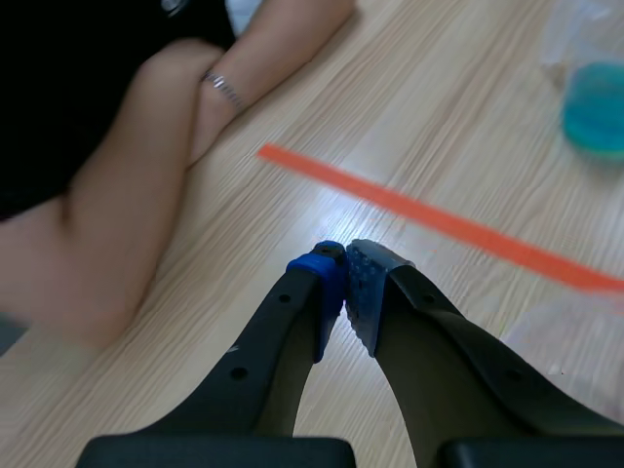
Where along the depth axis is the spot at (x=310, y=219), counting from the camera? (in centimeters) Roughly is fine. 34 cm.
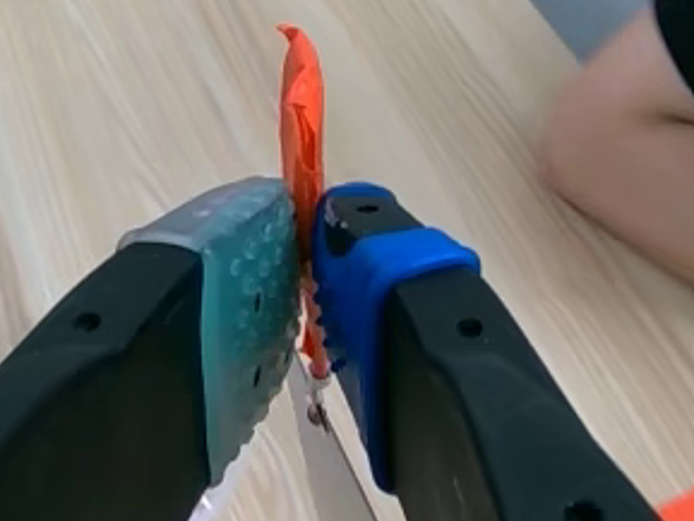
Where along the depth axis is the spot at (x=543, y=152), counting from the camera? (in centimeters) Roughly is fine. 57 cm.
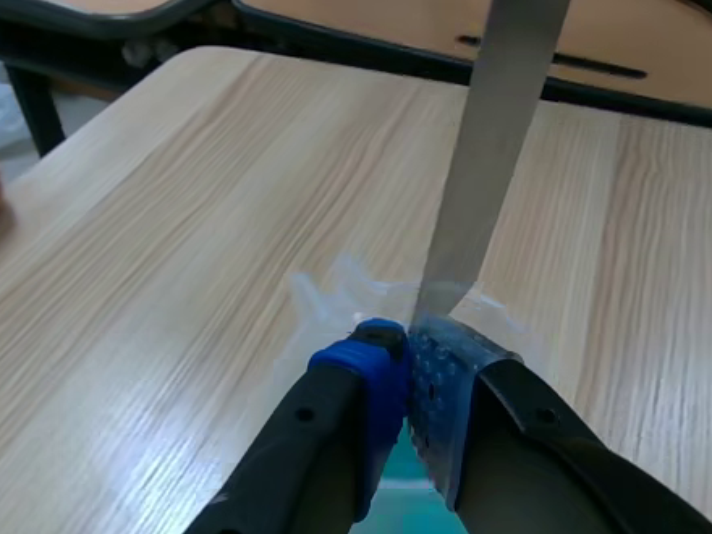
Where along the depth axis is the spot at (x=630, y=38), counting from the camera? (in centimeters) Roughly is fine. 63 cm.
